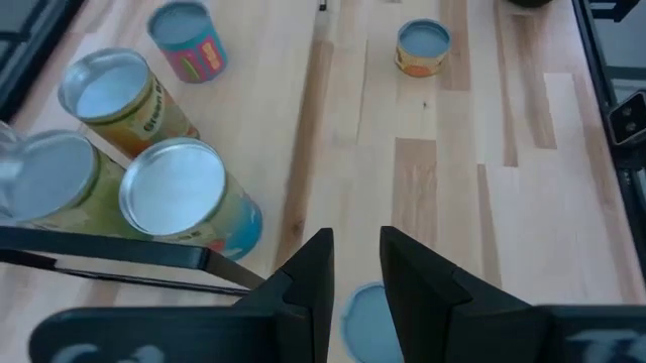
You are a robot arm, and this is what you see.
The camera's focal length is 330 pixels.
With x counting up from the image's left edge, would assigning the yellow-patterned can at pixel (425, 35)'s x to the blue-topped can at pixel (183, 33) by mistake give an x that is too large or too small?
Too large
If a cloth were dragged sideways across the view toward the right, which would be the final one it met, the yellow-patterned can at pixel (425, 35) or the blue-topped can at pixel (183, 33)?
The yellow-patterned can
